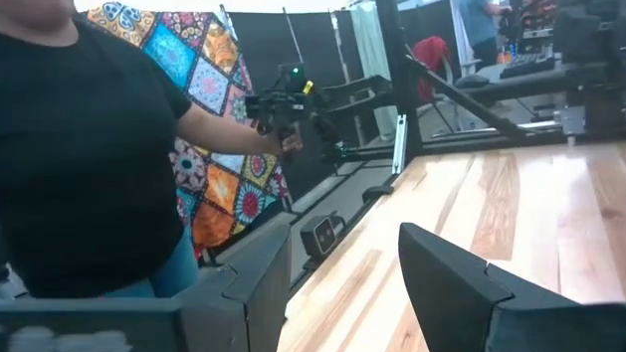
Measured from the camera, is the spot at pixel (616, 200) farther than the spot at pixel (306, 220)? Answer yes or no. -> No.
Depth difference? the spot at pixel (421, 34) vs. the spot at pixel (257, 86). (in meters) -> 0.71 m.
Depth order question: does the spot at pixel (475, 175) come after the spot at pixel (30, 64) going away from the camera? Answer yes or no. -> Yes.
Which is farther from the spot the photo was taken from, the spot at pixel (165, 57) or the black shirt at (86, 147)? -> The spot at pixel (165, 57).
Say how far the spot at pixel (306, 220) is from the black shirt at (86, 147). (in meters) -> 2.33 m.
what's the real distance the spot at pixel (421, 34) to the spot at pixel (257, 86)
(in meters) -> 1.92 m.
